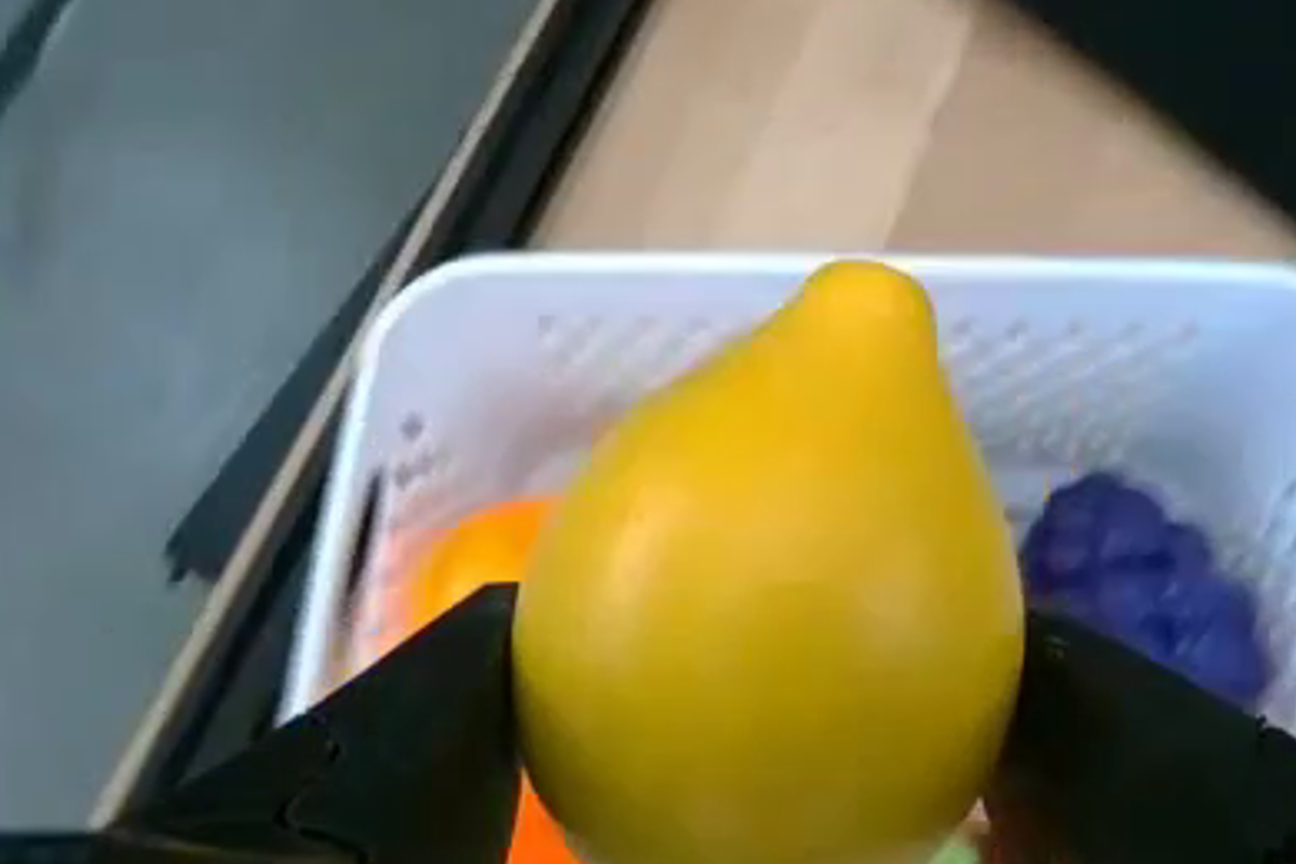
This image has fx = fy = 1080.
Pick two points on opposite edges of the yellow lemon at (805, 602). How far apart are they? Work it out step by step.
Physical size: about 4.0 cm
Edges: (523, 730), (1002, 513)
Size in pixels = sqrt((1002 - 523)^2 + (730 - 513)^2) = 526 px
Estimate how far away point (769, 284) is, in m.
0.215
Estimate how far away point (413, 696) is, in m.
0.078
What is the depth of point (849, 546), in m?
0.072
